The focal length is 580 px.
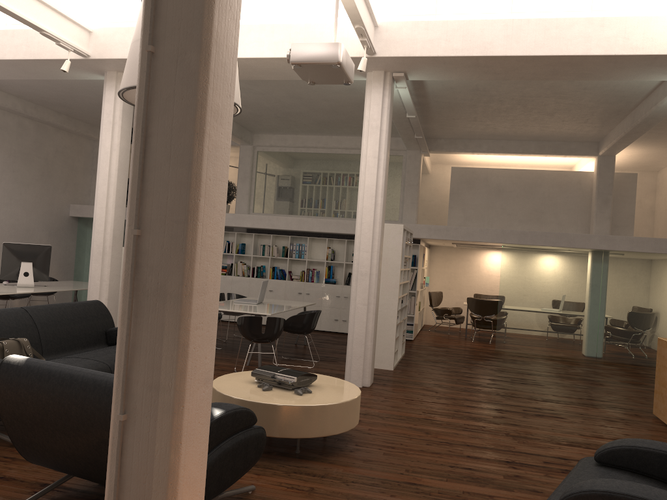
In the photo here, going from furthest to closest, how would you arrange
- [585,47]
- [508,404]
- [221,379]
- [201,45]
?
[508,404]
[585,47]
[221,379]
[201,45]

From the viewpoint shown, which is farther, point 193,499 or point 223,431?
point 223,431

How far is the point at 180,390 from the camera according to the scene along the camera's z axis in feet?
9.61

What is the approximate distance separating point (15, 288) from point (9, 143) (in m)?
4.87

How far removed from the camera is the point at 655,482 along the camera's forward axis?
408cm

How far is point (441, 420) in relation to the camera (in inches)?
293

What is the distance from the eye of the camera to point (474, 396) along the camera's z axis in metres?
9.02

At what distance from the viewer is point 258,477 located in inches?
203

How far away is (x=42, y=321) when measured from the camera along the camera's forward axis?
7157mm

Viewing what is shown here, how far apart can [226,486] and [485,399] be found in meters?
5.54

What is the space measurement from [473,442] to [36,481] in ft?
14.7

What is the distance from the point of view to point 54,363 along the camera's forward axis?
158 inches

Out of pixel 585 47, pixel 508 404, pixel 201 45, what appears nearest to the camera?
pixel 201 45

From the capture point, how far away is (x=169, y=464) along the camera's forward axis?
2.91 metres

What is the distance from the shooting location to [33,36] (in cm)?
978

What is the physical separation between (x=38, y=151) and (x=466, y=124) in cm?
1110

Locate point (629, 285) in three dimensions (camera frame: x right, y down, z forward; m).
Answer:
(7.00, 0.84, 13.66)

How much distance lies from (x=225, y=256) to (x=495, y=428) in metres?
10.6

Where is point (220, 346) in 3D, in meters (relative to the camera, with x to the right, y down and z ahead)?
(-2.34, 1.99, 11.96)

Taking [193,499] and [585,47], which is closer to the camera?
[193,499]

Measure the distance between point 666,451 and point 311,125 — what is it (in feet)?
39.4

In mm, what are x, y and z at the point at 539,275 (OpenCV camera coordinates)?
(5040, 629, 14122)

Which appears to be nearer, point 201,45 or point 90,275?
point 201,45
